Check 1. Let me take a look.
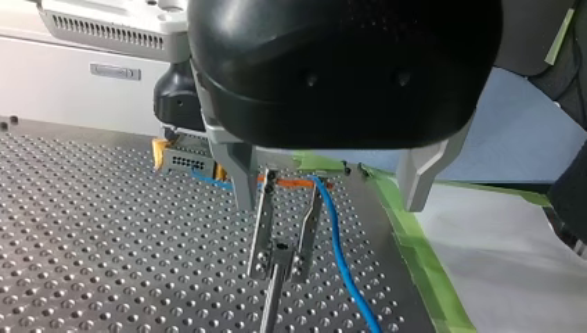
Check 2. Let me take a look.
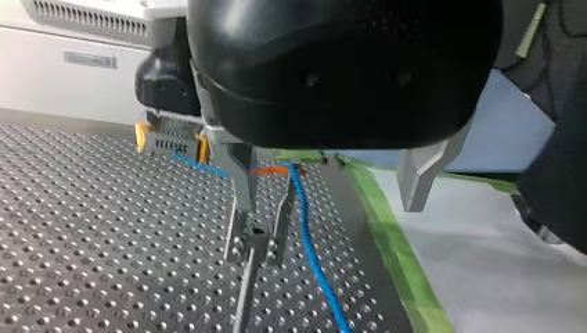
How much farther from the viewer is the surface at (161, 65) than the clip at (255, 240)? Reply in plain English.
The surface at (161, 65) is 4.2 in farther back.
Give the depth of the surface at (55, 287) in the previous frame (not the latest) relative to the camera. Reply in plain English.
Looks like 13.1 in.
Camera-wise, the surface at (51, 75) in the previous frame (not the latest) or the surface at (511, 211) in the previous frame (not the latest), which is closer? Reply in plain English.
Looks like the surface at (511, 211) in the previous frame (not the latest).
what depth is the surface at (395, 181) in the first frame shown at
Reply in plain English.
I'd say 26.5 in.
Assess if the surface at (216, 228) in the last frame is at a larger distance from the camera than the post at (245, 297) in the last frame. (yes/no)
Yes.
